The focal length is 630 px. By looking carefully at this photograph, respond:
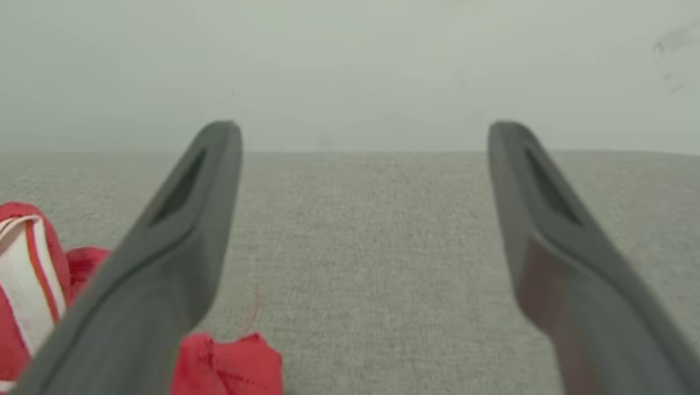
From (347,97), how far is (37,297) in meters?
0.416

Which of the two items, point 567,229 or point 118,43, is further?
point 118,43

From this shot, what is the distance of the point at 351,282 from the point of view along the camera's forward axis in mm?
325

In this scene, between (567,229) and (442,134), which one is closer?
(567,229)

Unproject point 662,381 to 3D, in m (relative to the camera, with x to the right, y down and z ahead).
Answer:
(0.033, 0.019, 0.068)

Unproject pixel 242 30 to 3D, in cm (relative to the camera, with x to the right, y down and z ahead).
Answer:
(-10.5, -16.2, 59.4)

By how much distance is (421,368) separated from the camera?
0.280 m

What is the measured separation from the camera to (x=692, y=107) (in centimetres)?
62.6

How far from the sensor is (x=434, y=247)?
0.350m

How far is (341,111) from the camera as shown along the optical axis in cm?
63.7

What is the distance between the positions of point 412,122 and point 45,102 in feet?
1.236

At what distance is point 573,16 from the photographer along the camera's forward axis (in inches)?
22.75

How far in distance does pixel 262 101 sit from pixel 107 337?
0.574 metres

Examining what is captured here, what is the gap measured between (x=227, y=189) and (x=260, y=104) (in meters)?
0.550

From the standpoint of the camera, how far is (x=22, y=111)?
0.640 meters

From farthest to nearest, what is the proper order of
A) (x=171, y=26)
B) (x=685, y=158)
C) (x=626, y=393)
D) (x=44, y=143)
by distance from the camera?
(x=44, y=143)
(x=171, y=26)
(x=685, y=158)
(x=626, y=393)

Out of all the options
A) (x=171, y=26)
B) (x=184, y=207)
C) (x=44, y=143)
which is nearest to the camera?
(x=184, y=207)

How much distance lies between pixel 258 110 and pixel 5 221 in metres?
0.363

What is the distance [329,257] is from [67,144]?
43.5cm

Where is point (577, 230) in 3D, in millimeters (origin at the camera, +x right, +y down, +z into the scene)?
(30, 4, 83)

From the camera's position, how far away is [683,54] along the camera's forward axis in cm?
59.6

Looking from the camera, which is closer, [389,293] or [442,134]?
[389,293]

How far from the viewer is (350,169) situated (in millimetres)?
437
